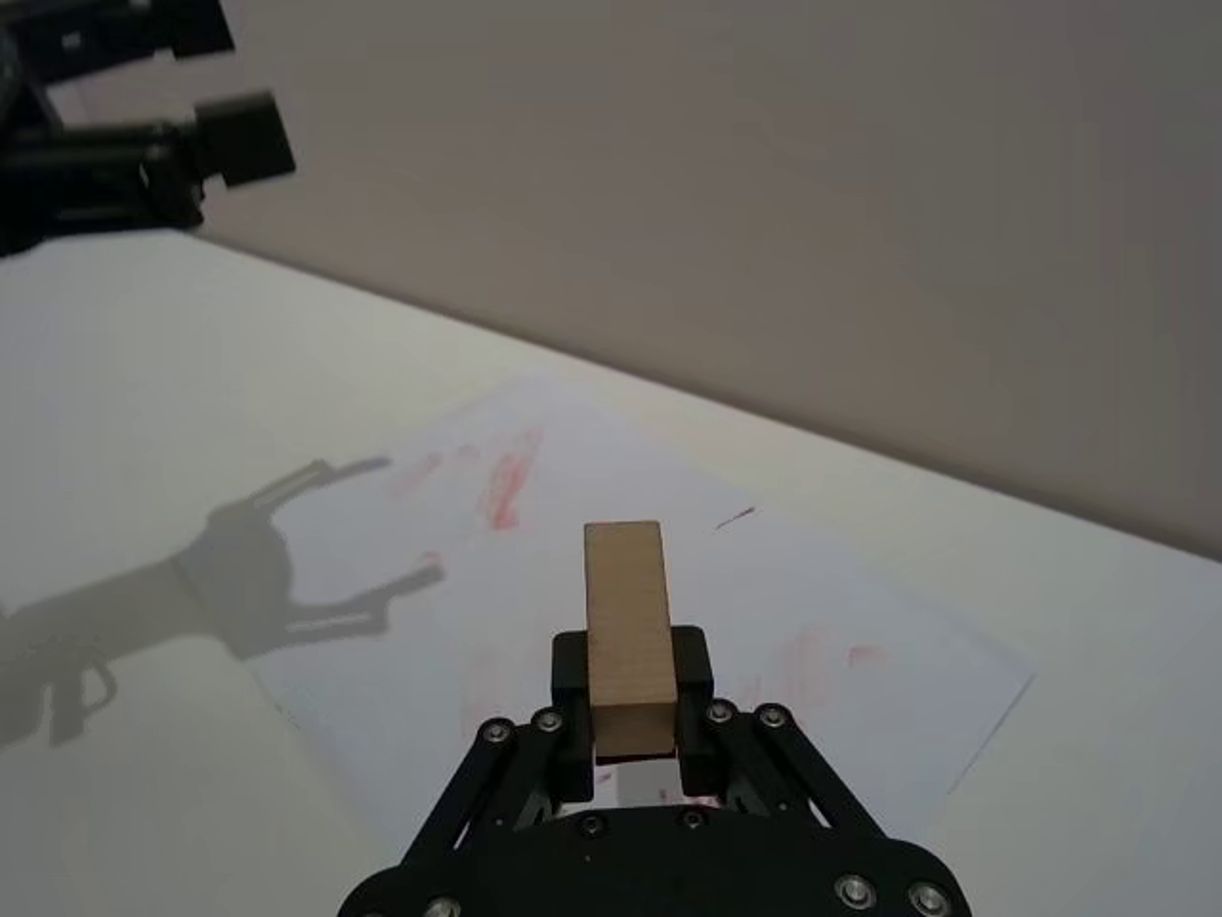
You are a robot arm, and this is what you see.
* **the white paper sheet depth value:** 13 inches
